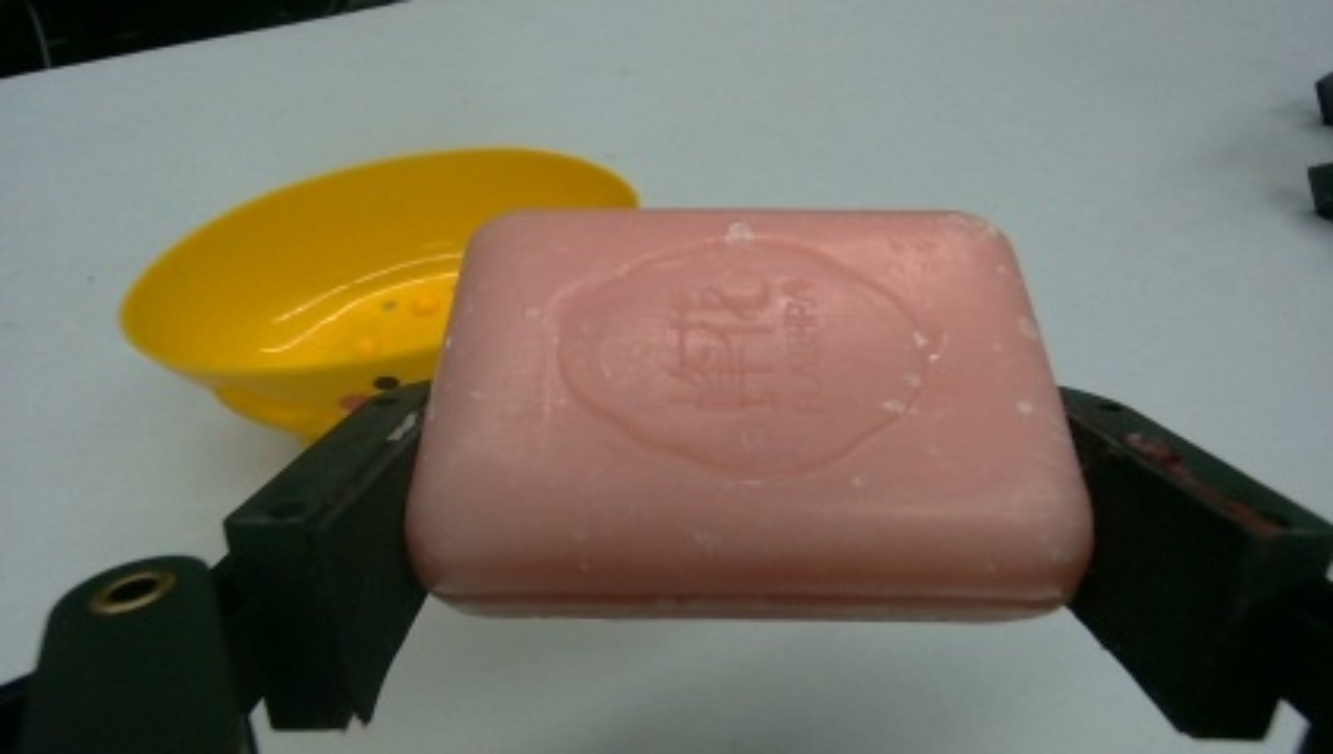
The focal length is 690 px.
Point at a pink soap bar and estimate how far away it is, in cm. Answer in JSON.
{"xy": [746, 431], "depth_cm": 7.4}
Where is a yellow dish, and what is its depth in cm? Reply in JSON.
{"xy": [290, 309], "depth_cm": 19.4}
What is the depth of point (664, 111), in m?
0.31
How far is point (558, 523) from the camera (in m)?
0.07
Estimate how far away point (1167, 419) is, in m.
0.21
